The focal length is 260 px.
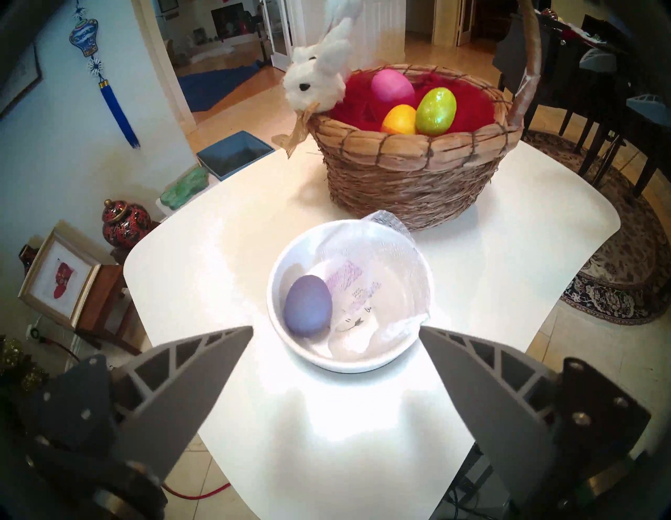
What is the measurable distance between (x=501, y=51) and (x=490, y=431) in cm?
169.1

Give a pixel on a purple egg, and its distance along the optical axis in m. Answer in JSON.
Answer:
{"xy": [307, 306], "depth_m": 0.208}

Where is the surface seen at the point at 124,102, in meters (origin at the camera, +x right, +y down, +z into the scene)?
(-0.923, -0.686, 0.900)

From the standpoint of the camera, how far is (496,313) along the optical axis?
9.28 inches

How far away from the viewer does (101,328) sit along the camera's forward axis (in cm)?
81.3

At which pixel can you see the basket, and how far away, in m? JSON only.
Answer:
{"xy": [413, 177], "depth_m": 0.233}

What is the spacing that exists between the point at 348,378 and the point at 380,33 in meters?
3.576

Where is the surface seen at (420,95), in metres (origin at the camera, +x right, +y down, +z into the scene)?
(0.110, -0.211, 0.306)

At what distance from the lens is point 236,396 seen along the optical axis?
0.695ft

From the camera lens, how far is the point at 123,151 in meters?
1.002

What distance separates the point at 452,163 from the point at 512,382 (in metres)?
0.195

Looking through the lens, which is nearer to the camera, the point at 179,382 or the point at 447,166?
the point at 179,382

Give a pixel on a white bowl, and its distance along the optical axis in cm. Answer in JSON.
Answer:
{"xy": [373, 360], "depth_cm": 17.1}

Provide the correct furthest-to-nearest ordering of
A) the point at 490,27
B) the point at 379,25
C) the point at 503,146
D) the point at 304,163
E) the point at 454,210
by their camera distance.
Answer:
1. the point at 490,27
2. the point at 379,25
3. the point at 304,163
4. the point at 454,210
5. the point at 503,146

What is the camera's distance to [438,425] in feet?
0.609

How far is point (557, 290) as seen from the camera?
0.791 feet

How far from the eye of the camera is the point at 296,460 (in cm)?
18.0

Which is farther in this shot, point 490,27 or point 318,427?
point 490,27

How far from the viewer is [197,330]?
0.826 ft

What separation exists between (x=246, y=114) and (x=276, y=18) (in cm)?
162.0
